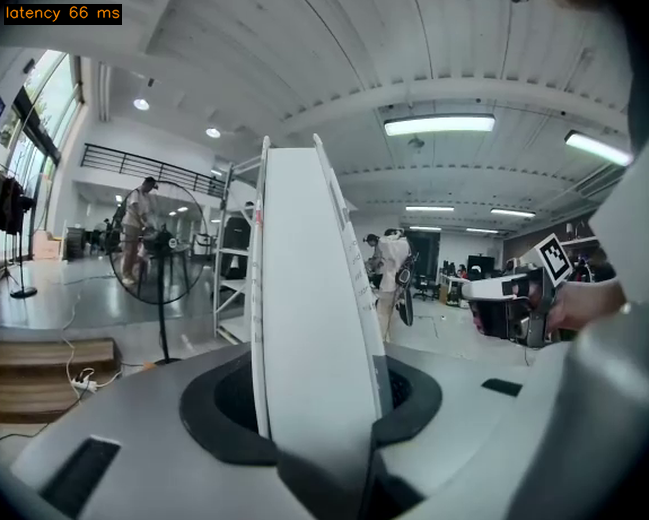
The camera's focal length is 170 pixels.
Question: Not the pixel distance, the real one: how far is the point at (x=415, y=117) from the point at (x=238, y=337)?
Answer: roughly 2.89 meters

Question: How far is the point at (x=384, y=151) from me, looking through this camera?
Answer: roughly 2.61 meters

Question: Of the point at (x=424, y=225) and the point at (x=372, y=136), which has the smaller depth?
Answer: the point at (x=372, y=136)

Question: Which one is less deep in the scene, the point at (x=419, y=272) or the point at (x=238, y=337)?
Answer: the point at (x=238, y=337)

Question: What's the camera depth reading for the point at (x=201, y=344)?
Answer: roughly 1.44 meters

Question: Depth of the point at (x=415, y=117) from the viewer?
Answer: roughly 1.35 meters

